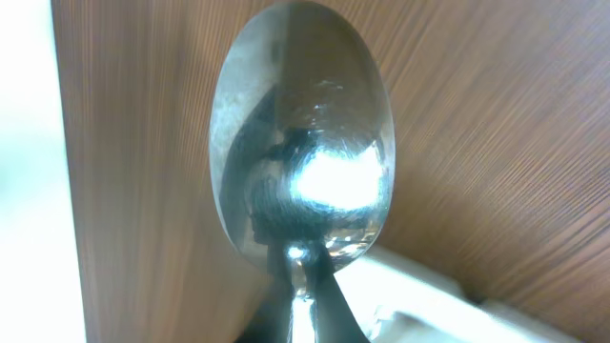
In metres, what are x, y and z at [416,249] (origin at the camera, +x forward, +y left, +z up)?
(0.238, -0.089, -0.061)

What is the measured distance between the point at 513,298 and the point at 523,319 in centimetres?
2.1

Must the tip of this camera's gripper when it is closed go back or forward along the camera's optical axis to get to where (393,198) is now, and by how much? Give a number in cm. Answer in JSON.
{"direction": "forward", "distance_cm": 12.8}

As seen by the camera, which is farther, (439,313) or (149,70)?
(149,70)

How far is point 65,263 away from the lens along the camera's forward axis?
0.372m

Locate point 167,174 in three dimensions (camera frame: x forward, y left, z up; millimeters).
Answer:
(275, 121, -4)

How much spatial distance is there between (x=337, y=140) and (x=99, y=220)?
352mm

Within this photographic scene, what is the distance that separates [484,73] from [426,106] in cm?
3.4

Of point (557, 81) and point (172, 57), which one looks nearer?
point (557, 81)

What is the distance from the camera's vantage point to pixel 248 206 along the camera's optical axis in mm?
86

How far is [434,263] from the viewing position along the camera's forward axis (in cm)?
24.0

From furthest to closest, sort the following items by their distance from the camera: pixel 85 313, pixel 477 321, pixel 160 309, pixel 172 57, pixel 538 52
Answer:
pixel 85 313, pixel 160 309, pixel 172 57, pixel 477 321, pixel 538 52

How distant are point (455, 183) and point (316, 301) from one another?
0.545 feet

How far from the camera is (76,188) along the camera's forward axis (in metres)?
0.322

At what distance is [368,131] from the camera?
0.083 metres

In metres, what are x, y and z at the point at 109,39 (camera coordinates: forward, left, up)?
(0.224, 0.142, 0.096)

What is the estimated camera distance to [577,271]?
0.209 metres

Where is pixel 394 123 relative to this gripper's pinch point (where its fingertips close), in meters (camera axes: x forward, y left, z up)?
(0.101, -0.058, 0.065)

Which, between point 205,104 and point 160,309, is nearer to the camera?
point 205,104

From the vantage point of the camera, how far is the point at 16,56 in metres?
0.215

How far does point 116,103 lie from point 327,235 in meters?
0.239

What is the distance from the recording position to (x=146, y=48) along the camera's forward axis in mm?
219

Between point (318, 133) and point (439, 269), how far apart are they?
8.22 inches

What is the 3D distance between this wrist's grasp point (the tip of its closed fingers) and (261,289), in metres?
0.242

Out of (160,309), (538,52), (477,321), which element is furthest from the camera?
(160,309)

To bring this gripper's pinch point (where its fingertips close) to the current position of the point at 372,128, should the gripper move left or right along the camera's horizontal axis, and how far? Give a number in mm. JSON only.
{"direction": "right", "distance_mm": 19}

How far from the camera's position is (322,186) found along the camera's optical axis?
0.085 metres
